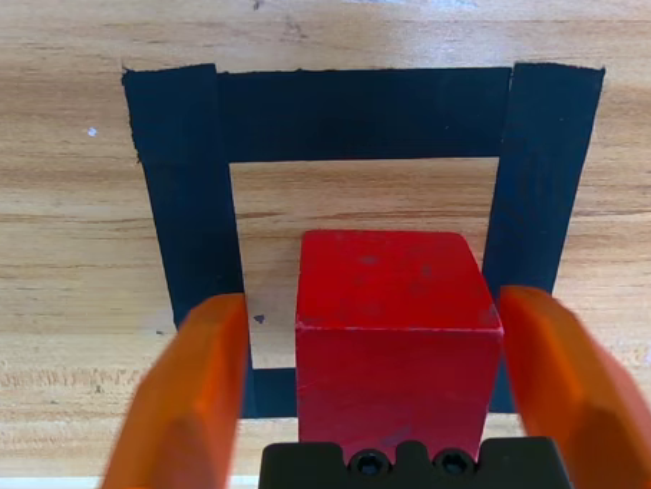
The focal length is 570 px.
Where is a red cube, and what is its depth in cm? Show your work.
Location: (397, 347)
Edges: (296, 344), (502, 344)
Size in the image = 502 - 296 = 206 px
Real size: about 3.8 cm
Depth = focal length * real size / size in the image = 570 * 3.8 / 206 = 10.5 cm
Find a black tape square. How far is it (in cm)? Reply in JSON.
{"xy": [362, 116], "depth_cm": 12.4}
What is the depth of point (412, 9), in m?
0.113
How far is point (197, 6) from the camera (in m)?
0.112
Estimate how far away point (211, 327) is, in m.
0.119
